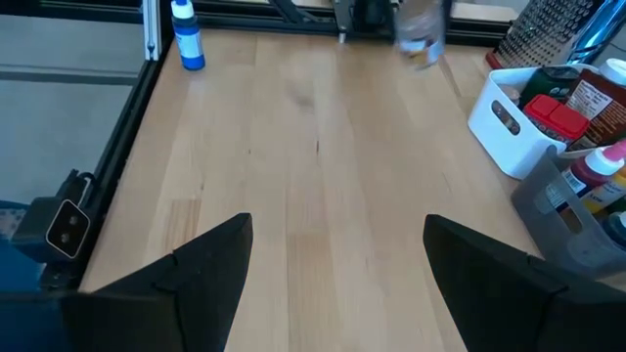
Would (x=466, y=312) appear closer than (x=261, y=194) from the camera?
Yes

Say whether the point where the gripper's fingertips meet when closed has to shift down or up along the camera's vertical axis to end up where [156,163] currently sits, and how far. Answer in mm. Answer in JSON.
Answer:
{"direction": "up", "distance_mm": 32}

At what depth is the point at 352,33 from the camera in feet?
1.917

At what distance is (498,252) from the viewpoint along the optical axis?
0.076 metres

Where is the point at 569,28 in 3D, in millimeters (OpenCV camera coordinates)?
(388, -218, 471)

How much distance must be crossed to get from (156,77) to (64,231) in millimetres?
291

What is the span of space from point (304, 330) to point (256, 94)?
0.332m

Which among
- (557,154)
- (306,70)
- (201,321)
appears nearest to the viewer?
(201,321)

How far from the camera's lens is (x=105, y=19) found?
55.0 cm

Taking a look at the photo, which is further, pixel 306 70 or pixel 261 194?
pixel 306 70

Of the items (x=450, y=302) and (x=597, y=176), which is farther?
(x=597, y=176)

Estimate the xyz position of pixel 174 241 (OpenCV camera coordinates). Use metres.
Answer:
(-0.140, 0.068, 0.324)

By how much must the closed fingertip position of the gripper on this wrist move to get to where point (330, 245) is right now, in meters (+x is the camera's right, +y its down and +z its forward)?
(0.010, 0.057, 0.229)

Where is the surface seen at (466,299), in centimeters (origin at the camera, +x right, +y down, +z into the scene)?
(4.1, 3.3, 8.3)

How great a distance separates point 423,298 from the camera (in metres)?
0.313

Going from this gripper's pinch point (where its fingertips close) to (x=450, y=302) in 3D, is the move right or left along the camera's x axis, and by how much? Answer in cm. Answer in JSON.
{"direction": "right", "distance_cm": 2.9}

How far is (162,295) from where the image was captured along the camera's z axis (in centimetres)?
5.7

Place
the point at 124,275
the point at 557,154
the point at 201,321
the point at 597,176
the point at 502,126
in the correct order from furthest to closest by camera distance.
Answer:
the point at 502,126
the point at 557,154
the point at 597,176
the point at 124,275
the point at 201,321

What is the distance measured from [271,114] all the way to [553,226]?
0.364 metres

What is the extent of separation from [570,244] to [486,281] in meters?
0.332

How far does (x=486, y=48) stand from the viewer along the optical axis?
63.1 cm

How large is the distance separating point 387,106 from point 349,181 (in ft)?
0.541

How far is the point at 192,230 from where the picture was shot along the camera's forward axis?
1.093ft

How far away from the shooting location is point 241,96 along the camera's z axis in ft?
1.542

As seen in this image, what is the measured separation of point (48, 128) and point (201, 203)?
133.8 centimetres

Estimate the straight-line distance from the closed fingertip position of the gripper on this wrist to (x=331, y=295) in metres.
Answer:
0.220

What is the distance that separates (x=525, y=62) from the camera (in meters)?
0.539
